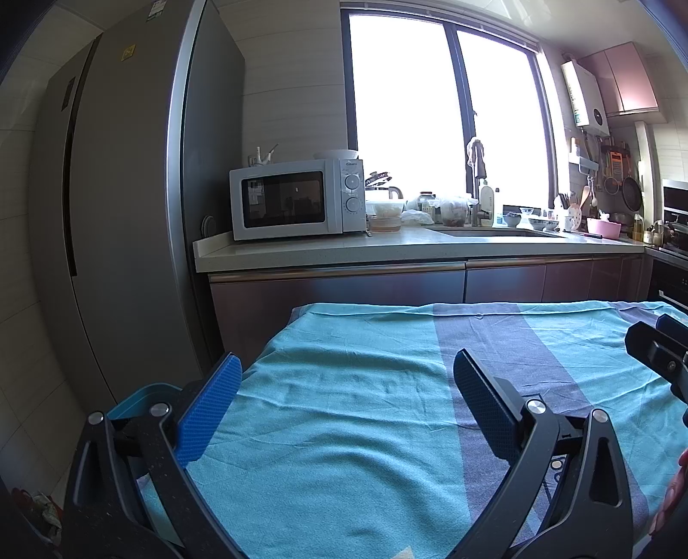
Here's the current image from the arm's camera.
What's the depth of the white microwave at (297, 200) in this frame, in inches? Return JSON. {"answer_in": 32.3}
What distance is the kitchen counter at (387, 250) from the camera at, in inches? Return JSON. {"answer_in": 26.4}
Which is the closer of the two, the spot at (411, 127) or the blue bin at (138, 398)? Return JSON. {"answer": "blue bin at (138, 398)"}
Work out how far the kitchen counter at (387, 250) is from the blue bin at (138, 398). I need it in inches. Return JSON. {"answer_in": 25.0}
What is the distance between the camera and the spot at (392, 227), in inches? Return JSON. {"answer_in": 38.8}
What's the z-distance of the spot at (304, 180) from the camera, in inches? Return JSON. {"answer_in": 31.5}
